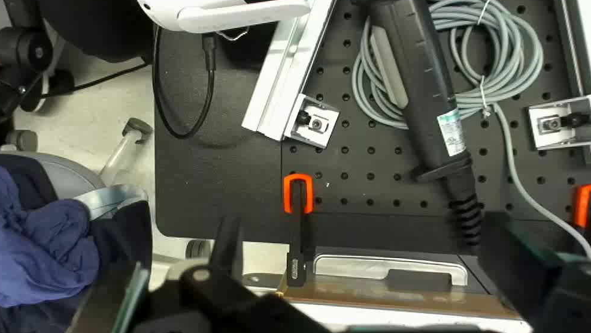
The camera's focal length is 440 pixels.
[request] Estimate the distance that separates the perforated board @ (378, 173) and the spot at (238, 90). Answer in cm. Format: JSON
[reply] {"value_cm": 16.8}
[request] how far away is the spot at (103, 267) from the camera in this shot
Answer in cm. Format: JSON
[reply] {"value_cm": 70.9}
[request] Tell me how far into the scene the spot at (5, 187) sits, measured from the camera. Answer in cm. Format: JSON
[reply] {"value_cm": 73.2}
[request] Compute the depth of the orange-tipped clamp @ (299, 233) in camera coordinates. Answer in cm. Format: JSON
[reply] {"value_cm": 42.6}
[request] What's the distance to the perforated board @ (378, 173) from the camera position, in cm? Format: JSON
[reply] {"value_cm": 44.2}
